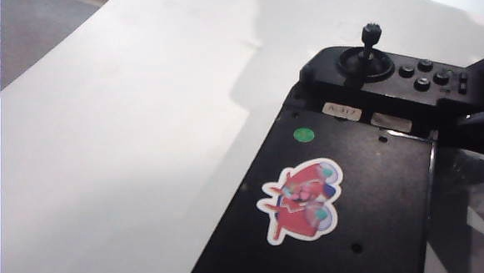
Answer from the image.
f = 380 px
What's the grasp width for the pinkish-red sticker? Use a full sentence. The span of the pinkish-red sticker from edge to edge is 1.3 inches.
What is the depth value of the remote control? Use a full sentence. The remote control appears at a camera distance of 5.8 inches.
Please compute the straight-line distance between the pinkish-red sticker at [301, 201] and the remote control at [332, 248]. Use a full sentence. The straight-line distance between the pinkish-red sticker and the remote control is 1.0 inches.
